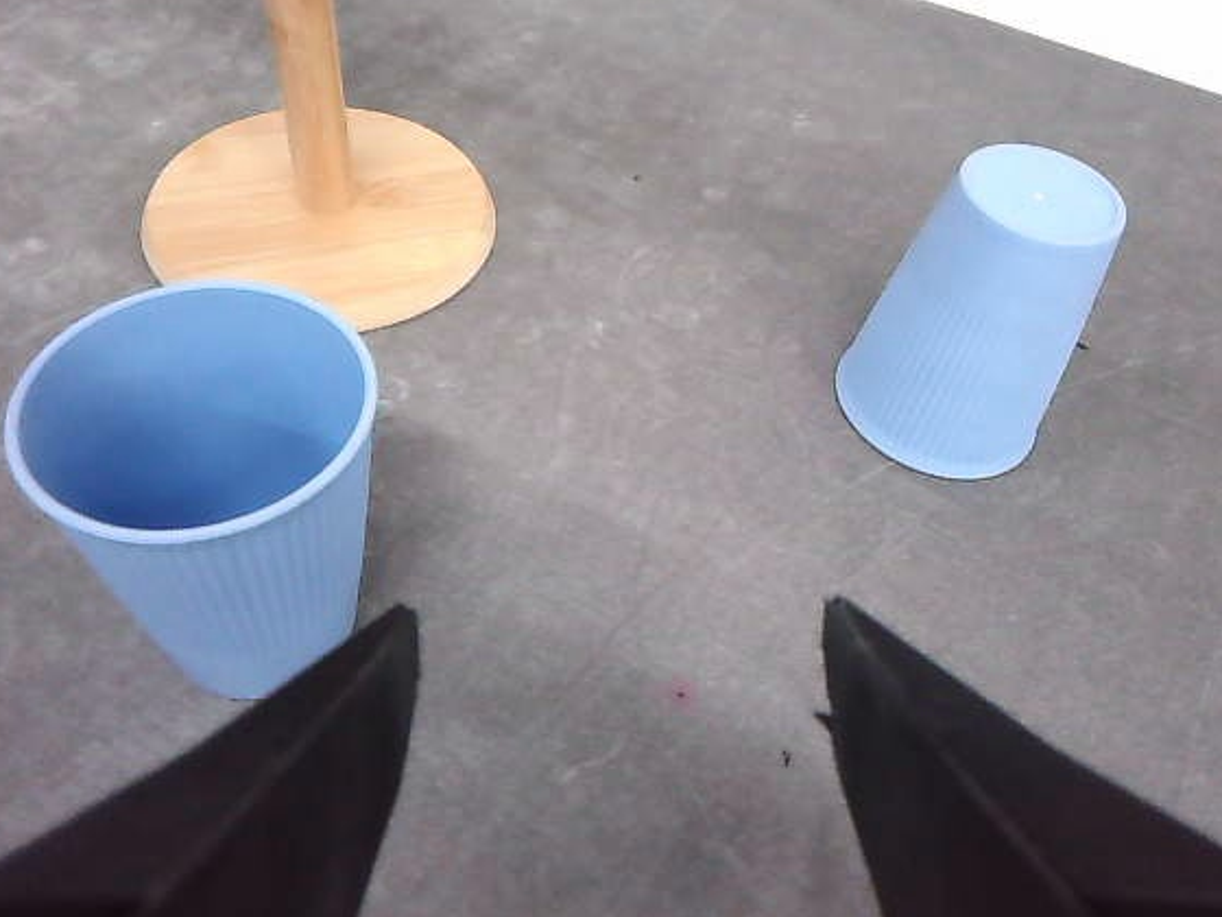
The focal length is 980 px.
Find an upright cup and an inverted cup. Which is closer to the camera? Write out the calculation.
Upright cup: pixel (199, 479), depth ≈ 30.2 cm
Inverted cup: pixel (987, 311), depth ≈ 33.7 cm
Depths: 30.2 < 33.7
Closer: upright cup
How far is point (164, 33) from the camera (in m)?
0.537
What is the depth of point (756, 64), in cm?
58.2
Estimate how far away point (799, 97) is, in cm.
56.5
